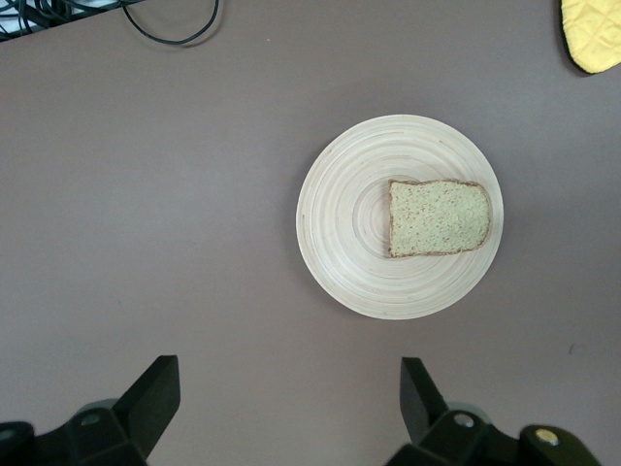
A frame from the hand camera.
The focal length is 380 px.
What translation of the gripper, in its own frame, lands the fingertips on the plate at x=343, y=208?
Right: 2.2 in, up: 2.8 in, forward: 16.7 in
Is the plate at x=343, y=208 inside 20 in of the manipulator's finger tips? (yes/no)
Yes
